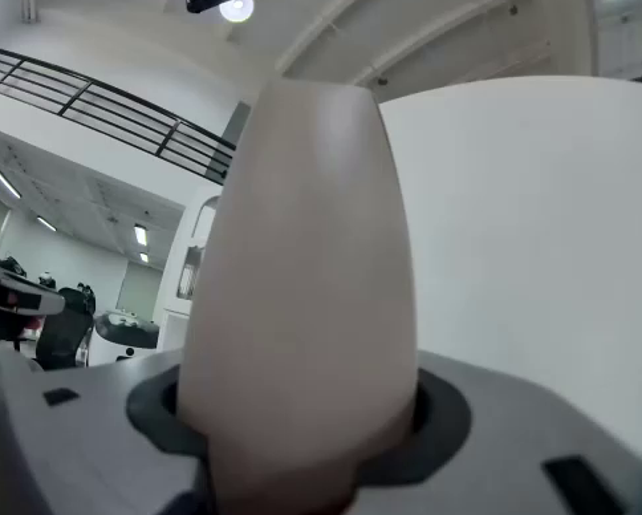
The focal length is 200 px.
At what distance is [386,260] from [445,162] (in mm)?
1237

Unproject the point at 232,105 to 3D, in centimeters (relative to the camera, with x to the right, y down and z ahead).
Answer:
(-157.8, -280.2, 286.3)

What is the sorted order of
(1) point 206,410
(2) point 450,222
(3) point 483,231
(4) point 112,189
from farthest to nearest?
(4) point 112,189 > (2) point 450,222 > (3) point 483,231 > (1) point 206,410

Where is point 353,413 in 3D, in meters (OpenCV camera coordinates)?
(0.012, 0.054, 0.061)

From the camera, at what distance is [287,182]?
0.272ft

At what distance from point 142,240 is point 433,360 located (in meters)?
4.387

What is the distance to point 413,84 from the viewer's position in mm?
3072

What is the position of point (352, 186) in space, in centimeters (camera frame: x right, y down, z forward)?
(1.4, -3.2, 8.7)

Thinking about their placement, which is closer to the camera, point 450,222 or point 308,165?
point 308,165

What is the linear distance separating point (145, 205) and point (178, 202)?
105.0cm

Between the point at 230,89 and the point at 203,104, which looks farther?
the point at 230,89

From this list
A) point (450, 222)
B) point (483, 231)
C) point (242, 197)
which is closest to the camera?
point (242, 197)

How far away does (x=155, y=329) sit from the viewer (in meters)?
1.094

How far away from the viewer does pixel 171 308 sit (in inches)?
28.61

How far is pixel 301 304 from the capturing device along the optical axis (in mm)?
70

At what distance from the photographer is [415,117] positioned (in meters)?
1.219

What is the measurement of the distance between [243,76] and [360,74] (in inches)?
101.93

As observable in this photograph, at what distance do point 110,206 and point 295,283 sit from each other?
423.1 centimetres

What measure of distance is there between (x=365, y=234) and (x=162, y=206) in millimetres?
3198

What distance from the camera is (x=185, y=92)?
2.161 m

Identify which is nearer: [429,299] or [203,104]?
[429,299]

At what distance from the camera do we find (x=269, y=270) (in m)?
0.072

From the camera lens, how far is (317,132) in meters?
0.093
